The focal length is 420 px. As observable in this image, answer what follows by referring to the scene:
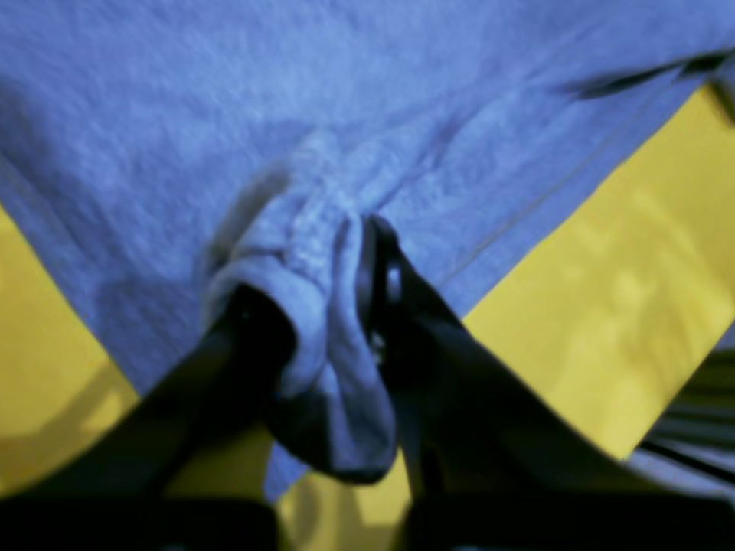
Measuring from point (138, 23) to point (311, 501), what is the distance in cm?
22.6

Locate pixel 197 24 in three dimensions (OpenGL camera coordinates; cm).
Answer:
(-8.2, 12.1, -19.5)

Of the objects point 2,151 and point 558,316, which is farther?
point 558,316

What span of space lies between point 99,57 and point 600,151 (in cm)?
26.5

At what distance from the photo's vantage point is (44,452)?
0.474 feet

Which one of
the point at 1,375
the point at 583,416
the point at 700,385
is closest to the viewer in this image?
the point at 1,375

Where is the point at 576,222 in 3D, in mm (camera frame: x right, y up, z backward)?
(114, 29, -237)

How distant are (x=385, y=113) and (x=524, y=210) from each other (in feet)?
0.289

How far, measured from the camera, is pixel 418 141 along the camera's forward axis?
20.9cm

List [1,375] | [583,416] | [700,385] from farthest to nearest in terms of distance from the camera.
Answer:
[700,385]
[583,416]
[1,375]

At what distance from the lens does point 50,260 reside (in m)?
0.158

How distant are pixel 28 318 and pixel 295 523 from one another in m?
0.132

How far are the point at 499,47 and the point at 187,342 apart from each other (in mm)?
233

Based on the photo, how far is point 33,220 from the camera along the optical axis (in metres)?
0.160

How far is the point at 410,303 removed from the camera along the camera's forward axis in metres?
0.087

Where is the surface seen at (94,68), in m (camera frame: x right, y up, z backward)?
(-0.120, 0.091, -0.175)

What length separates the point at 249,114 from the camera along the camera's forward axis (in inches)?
7.55

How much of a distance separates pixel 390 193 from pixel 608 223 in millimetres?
135

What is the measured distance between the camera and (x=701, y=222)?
0.268m

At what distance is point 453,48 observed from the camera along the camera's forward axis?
0.236 metres

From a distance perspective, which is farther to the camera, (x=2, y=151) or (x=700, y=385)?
(x=700, y=385)

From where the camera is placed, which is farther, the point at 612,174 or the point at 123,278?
the point at 612,174

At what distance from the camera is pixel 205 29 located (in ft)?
0.643
